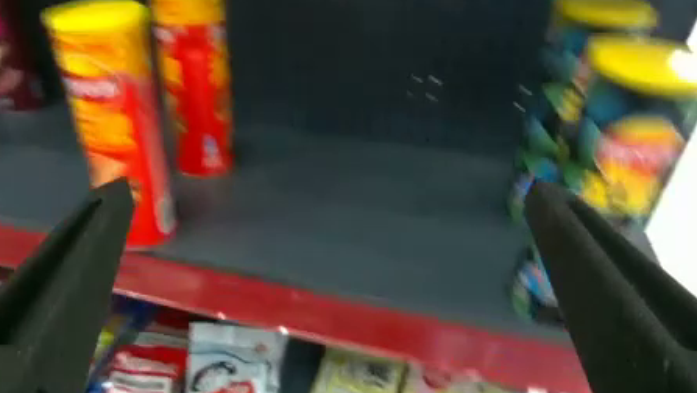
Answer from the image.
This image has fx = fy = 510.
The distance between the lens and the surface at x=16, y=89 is 66.9 cm.
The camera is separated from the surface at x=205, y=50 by 48.9 cm.
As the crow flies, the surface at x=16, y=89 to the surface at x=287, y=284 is 52.0 cm.
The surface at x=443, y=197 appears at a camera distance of 57.3 cm.
